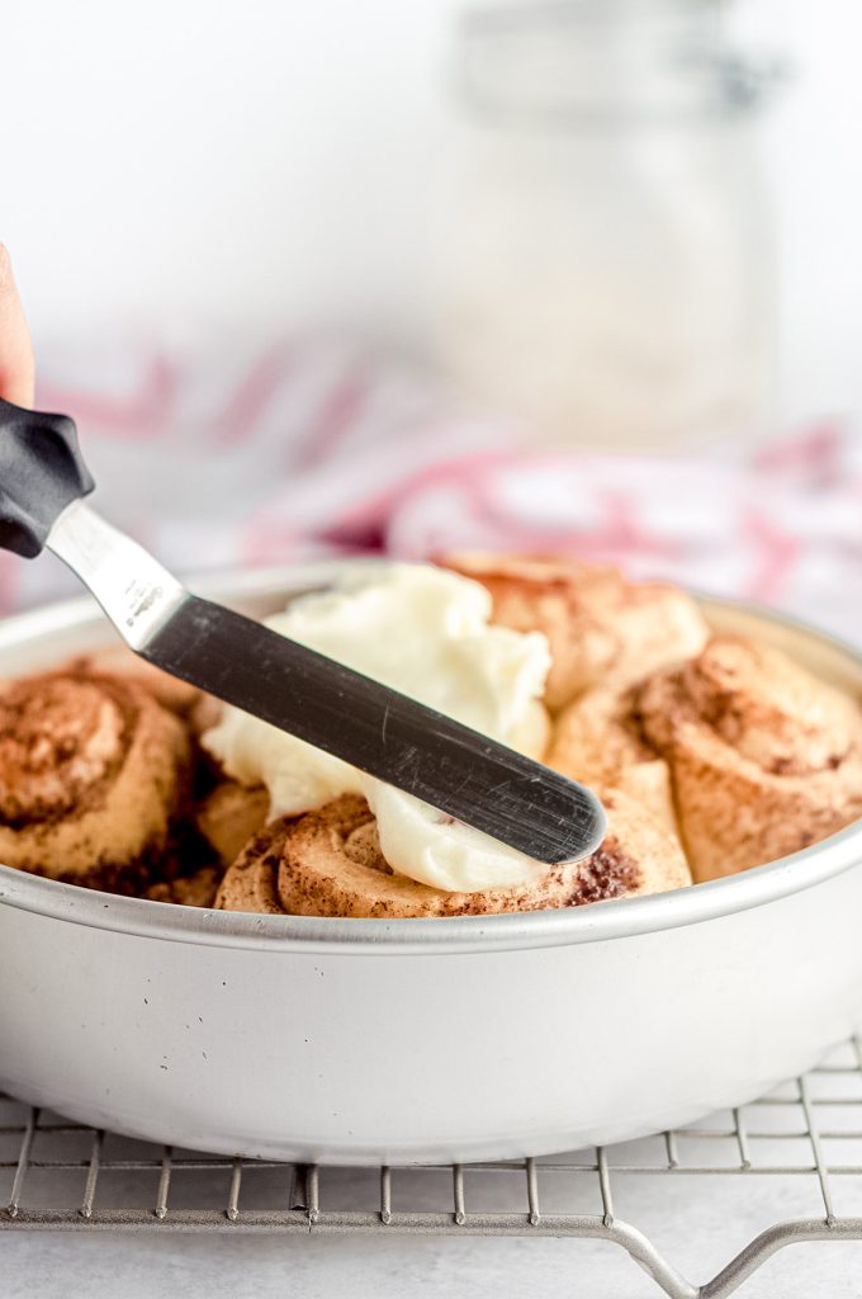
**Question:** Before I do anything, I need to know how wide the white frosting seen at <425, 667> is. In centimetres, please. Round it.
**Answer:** 7

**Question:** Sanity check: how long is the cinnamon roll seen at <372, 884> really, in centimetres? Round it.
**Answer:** 9

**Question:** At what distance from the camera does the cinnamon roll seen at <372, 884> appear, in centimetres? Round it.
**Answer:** 45

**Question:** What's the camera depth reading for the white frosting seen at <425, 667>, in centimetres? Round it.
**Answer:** 51

